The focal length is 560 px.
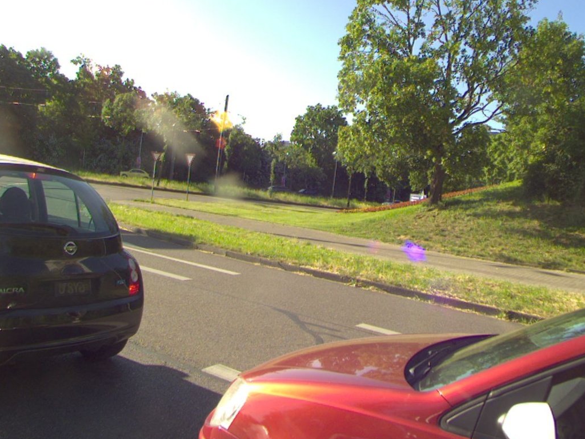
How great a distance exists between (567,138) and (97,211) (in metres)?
20.9

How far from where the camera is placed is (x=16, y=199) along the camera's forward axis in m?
4.62

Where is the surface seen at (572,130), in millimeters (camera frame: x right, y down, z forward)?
(11281, -3446, 22551)

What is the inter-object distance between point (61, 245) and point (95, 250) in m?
0.40

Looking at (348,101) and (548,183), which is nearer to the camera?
(548,183)

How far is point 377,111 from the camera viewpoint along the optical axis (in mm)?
22618

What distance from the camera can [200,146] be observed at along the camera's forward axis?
75988mm

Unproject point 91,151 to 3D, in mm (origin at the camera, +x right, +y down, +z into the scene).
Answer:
(-26366, -8672, 73745)

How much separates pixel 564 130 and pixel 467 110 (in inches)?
152

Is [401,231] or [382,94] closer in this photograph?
[382,94]

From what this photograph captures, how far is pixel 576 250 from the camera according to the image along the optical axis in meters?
16.9

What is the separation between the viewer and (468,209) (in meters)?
22.9

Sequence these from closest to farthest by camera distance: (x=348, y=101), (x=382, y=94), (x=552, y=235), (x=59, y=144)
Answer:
1. (x=552, y=235)
2. (x=382, y=94)
3. (x=348, y=101)
4. (x=59, y=144)

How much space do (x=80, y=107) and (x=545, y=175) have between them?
6447cm

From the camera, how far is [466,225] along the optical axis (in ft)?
68.8

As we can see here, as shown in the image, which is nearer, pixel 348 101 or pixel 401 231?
pixel 401 231

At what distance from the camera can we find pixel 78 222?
4.10 meters

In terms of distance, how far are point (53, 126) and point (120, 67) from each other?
12.0m

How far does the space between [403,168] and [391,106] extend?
21.8 metres

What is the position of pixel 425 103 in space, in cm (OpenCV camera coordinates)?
(532, -444, 2231)

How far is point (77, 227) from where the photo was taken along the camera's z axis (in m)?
4.05

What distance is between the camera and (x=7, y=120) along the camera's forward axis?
6563 cm

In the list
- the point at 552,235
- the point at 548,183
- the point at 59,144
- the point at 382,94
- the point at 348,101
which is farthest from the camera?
the point at 59,144
